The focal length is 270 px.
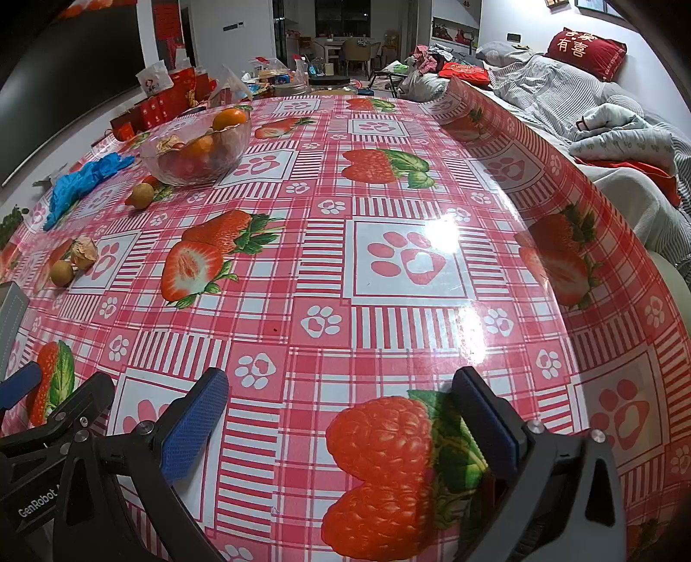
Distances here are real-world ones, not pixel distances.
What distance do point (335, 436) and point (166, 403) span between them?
0.276 feet

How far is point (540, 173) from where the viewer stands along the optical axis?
0.17 meters

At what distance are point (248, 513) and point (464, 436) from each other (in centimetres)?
9.9

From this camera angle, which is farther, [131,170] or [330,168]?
[131,170]

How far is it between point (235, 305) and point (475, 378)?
0.12 meters

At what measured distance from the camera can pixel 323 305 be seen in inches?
5.45

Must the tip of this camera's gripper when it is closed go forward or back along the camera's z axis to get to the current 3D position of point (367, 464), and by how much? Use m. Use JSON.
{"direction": "back", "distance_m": 0.037}

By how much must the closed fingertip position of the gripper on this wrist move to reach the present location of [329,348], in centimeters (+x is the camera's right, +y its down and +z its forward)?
(-0.5, -1.1, -0.5)

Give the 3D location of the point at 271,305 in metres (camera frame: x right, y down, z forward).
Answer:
(-0.036, 0.005, 0.138)

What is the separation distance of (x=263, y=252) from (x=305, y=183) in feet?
0.28

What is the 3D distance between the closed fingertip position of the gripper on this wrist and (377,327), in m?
0.03

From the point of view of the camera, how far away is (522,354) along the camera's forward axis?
116 mm

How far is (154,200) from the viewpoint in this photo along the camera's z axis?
0.21 metres

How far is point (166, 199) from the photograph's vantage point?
212mm

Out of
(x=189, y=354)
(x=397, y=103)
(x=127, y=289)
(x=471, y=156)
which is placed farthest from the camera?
(x=397, y=103)

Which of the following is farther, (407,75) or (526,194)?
(407,75)

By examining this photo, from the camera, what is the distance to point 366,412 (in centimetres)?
10.6

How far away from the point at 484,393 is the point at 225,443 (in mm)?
108

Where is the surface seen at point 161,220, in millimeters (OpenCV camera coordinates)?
(-157, -66, 191)

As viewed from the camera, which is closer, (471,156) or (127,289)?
(127,289)

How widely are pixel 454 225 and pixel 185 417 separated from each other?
196 millimetres

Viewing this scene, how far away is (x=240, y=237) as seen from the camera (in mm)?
170

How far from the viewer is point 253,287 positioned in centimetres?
14.6

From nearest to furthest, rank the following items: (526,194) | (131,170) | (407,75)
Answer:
(526,194), (131,170), (407,75)

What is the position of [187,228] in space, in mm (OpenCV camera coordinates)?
(-120, -53, 181)

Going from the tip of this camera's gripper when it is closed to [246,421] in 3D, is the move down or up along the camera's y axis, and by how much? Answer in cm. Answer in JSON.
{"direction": "down", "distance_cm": 1.9}

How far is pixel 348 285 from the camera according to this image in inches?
5.74
